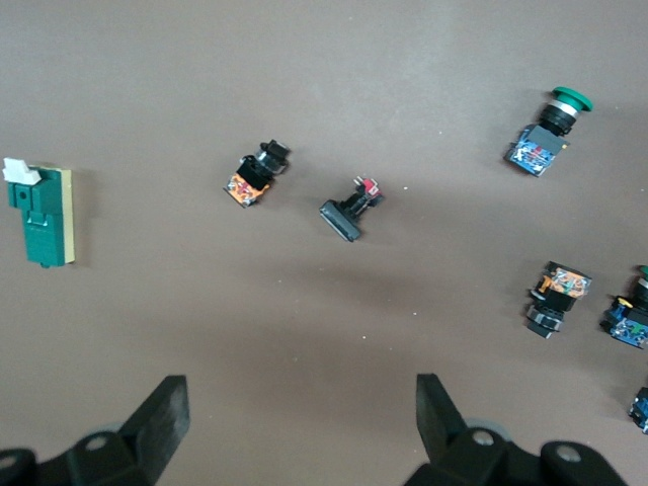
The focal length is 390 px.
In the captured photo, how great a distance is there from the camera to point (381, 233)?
0.437 meters

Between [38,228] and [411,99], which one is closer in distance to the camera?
[411,99]

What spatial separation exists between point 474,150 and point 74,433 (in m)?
0.687

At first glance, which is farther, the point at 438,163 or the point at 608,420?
the point at 608,420

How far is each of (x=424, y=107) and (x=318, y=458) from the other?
0.462 meters

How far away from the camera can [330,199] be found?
41.5 centimetres

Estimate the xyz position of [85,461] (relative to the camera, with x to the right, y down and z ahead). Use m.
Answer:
(-0.060, 0.054, 0.097)

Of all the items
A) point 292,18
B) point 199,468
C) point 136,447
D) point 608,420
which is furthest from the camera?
point 199,468

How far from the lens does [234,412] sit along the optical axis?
1.744 feet

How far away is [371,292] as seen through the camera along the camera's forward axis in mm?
456

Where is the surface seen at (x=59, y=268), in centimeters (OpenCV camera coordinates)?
(-35.9, 3.3, 52.1)

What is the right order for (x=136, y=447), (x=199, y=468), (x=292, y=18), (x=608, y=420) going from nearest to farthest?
(x=136, y=447) < (x=292, y=18) < (x=608, y=420) < (x=199, y=468)

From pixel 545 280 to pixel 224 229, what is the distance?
0.362 metres

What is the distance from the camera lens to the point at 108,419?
57.3 cm

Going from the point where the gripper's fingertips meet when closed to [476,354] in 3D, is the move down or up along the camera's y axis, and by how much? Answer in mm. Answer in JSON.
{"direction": "down", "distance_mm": 69}

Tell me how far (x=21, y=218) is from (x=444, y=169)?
0.537 metres

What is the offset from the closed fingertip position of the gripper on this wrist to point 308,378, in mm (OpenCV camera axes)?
(-13, 111, 335)

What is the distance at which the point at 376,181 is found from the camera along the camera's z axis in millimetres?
424

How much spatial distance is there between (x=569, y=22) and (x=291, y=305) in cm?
40.5

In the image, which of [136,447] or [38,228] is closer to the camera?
[136,447]

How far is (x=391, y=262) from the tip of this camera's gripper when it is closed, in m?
0.295

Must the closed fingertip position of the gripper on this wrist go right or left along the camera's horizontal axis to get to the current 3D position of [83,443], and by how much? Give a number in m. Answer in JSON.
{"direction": "left", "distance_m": 0.054}

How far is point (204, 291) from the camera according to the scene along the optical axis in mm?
492

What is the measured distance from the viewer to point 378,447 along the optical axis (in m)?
0.507

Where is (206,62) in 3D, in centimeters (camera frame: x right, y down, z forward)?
(-13.1, -19.8, 42.2)

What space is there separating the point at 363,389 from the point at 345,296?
0.126 meters

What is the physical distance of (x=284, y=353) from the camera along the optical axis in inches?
19.53
